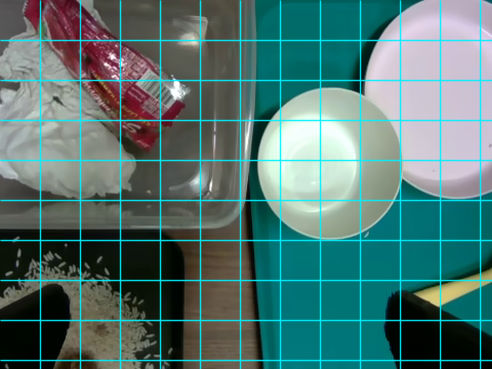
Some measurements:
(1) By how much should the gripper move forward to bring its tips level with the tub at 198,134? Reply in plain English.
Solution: It's 8 inches.
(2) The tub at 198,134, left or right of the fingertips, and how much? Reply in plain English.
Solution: 1 inch to the left, approximately.
